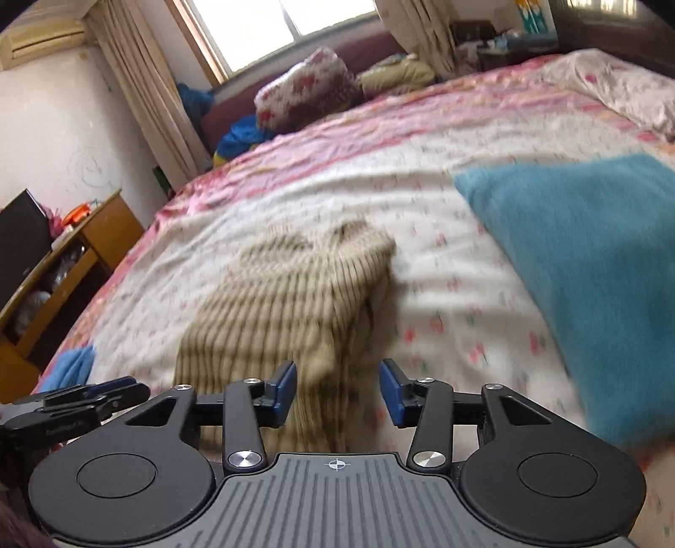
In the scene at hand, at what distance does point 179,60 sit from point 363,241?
2.653m

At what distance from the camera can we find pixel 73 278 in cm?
103.9

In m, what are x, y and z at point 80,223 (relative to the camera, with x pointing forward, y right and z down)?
(1.225, -1.372, -0.355)

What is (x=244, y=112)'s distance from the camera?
1.907 m

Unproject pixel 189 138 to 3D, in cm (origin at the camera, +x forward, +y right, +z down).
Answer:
(201.7, -114.2, -115.9)

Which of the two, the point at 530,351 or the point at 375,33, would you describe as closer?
the point at 530,351

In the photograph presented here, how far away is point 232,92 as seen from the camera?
197.3 cm

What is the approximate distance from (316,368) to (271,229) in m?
0.365

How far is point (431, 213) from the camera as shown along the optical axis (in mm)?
364

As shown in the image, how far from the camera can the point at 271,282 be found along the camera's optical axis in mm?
275

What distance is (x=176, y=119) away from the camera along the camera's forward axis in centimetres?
190.6

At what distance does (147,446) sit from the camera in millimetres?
51

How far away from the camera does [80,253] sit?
1.115 m

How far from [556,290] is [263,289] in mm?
229

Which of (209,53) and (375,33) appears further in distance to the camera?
(209,53)

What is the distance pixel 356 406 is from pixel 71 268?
1512 mm

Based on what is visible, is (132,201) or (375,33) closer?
(375,33)
